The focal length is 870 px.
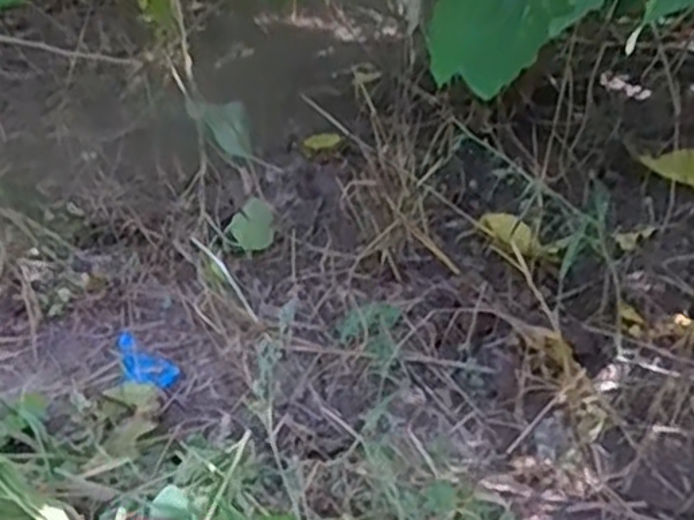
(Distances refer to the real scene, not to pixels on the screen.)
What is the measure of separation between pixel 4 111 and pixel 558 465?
5.131 ft

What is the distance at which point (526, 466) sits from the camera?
1065 mm

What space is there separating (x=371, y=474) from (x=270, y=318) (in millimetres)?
533

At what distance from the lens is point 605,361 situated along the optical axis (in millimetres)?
1272

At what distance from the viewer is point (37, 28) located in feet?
8.11

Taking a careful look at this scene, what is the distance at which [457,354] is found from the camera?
1.25m

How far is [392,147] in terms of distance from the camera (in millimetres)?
1573

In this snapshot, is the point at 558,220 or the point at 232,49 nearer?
the point at 558,220

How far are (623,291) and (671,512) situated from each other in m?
0.42

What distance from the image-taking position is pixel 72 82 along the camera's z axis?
200.1 cm

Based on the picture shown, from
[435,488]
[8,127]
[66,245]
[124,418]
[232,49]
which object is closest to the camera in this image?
[435,488]

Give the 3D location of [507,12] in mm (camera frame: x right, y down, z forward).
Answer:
(161, -248, 880)

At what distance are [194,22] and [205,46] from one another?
0.243 ft

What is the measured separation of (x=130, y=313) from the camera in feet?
4.56

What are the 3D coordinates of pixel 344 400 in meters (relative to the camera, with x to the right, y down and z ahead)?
(-0.004, 0.196, 1.211)

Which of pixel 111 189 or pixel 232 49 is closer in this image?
pixel 111 189

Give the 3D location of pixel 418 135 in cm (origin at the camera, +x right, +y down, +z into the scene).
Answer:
(12.8, -22.3, 156.4)

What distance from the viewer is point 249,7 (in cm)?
228.2

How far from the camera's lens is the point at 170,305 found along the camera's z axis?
4.623ft

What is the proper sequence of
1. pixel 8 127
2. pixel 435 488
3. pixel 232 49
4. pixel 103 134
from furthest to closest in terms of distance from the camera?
pixel 232 49 > pixel 8 127 > pixel 103 134 > pixel 435 488

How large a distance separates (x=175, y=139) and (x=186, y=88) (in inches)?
16.49

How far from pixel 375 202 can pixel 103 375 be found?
0.54m

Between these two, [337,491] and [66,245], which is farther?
[66,245]
